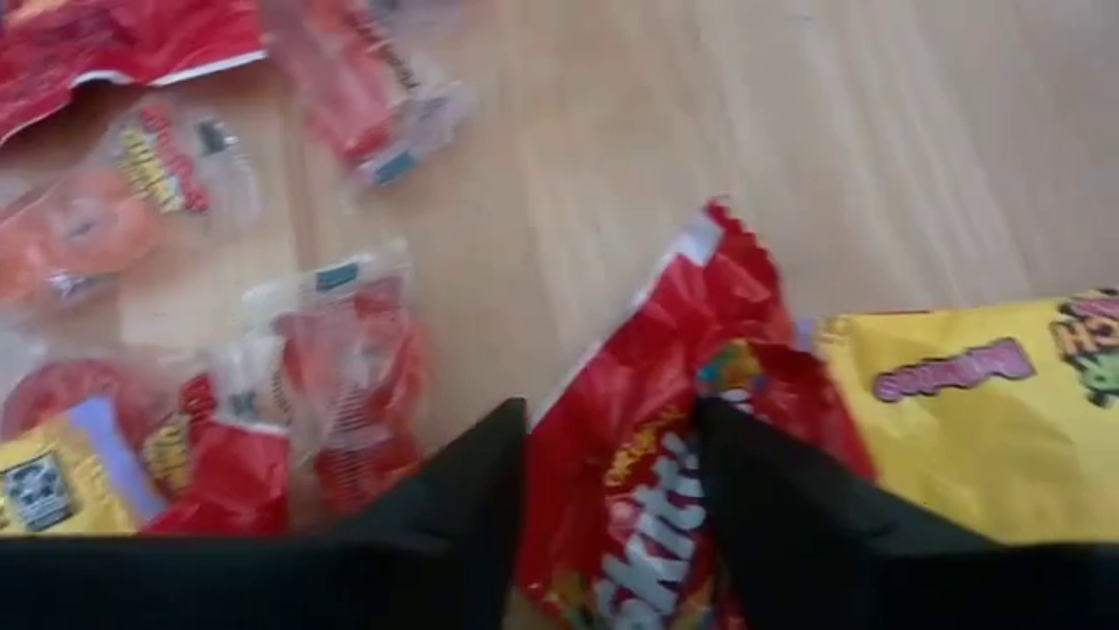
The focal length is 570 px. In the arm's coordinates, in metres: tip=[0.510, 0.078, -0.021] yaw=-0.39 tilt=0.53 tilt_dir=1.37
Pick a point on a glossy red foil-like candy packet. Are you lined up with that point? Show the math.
Glossy red foil-like candy packet: pixel (619, 562)
Going straight down, the gripper lands at: (616, 416)
Offset right in the picture ≈ 0.001 m
Offset up in the picture ≈ -0.023 m
Picture right, in the arm's axes = (cos(yaw), sin(yaw)) = (cos(-0.39), sin(-0.39)) = (0.925, -0.380)
Picture up, in the arm's axes = (-sin(yaw), cos(yaw)) = (0.380, 0.925)
Move = offset right · picture right + offset up · picture up = 0.001 · (0.925, -0.380) + (-0.023) · (0.380, 0.925) = (-0.008, -0.022) m
New position = tip + move = (0.510, 0.078) + (-0.008, -0.022) = (0.502, 0.056) m
Length of the move = √((-0.008)² + (-0.022)²) = 0.023 m
Lined up (within 0.02 m)? 0.023 ≥ 0.02, so no
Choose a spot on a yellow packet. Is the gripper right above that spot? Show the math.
Yellow packet: pixel (981, 385)
Going straight down, the gripper lands at: (616, 416)
Offset right in the picture ≈ 0.057 m
Offset up in the picture ≈ 0.005 m
Picture right, in the arm's axes = (cos(yaw), sin(yaw)) = (cos(-0.39), sin(-0.39)) = (0.925, -0.380)
Picture up, in the arm's axes = (-sin(yaw), cos(yaw)) = (0.380, 0.925)
Move = offset right · picture right + offset up · picture up = 0.057 · (0.925, -0.380) + 0.005 · (0.380, 0.925) = (0.055, -0.017) m
New position = tip + move = (0.510, 0.078) + (0.055, -0.017) = (0.565, 0.061) m
Length of the move = √(0.055² + (-0.017)²) = 0.058 m
Lined up (within 0.02 m)? 0.058 ≥ 0.02, so no
